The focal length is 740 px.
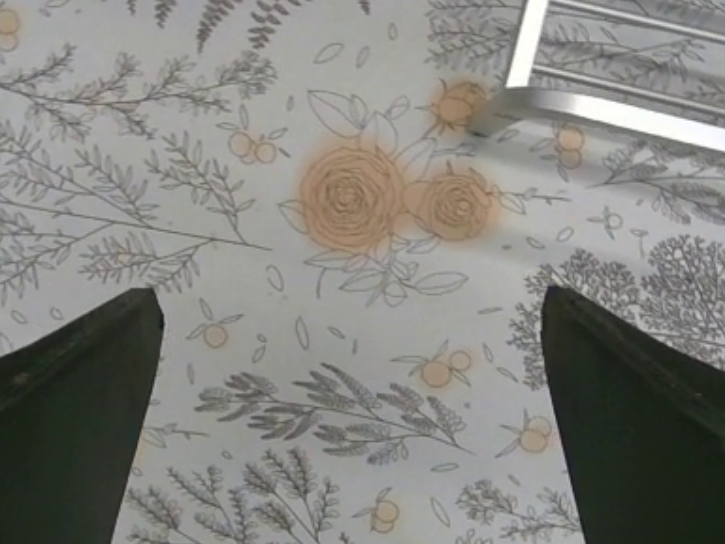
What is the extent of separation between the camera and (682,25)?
0.912ft

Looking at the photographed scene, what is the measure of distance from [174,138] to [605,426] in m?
0.219

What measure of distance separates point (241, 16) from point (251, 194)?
70 mm

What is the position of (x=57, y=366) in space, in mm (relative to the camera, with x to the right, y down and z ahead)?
(-42, 13, 102)

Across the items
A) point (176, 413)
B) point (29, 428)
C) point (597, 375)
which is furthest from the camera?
point (176, 413)

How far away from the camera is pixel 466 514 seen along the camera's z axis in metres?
0.306

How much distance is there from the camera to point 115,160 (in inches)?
11.38

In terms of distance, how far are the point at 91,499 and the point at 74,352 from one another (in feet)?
0.081

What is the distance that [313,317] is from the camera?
0.296m

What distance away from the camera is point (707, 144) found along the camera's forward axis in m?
0.192

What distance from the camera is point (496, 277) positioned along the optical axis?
0.963 ft

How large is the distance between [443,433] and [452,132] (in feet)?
0.393

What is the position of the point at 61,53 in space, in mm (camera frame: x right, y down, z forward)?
(-119, -86, 284)

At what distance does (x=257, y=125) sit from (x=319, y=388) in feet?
0.353

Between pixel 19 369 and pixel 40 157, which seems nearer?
pixel 19 369

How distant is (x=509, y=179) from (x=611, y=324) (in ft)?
0.575

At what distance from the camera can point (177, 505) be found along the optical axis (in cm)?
30.7

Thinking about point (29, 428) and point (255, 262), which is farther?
point (255, 262)

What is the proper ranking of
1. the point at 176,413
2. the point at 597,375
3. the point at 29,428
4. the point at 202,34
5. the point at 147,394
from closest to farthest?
the point at 29,428 < the point at 597,375 < the point at 147,394 < the point at 202,34 < the point at 176,413

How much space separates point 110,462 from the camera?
12.4 cm

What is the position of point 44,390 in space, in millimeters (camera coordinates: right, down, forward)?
(-42, 15, 97)

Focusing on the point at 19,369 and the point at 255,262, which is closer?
the point at 19,369

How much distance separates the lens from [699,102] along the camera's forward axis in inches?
11.10
